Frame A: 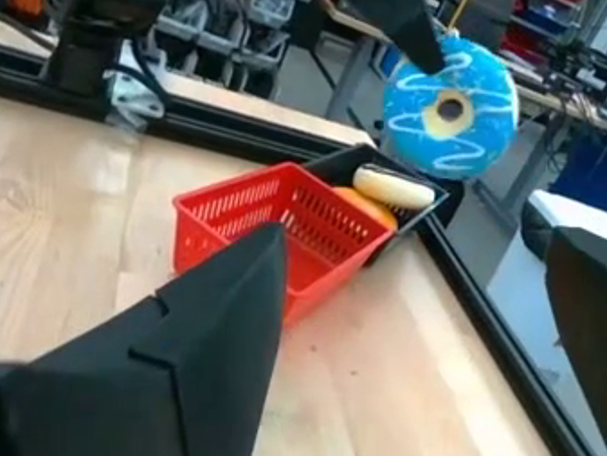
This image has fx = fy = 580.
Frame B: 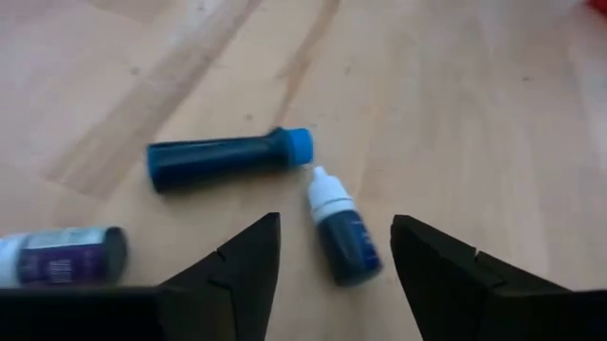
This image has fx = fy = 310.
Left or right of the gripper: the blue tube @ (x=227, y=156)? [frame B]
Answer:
For the blue tube @ (x=227, y=156), it's left.
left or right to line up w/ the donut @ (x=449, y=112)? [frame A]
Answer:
The donut @ (x=449, y=112)? right.
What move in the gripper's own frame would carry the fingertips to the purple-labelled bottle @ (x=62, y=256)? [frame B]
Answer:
8.6 cm left, 0.2 cm down and 1.8 cm back in the gripper frame.
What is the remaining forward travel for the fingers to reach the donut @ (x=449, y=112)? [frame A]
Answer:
23.7 cm in the pointing direction.
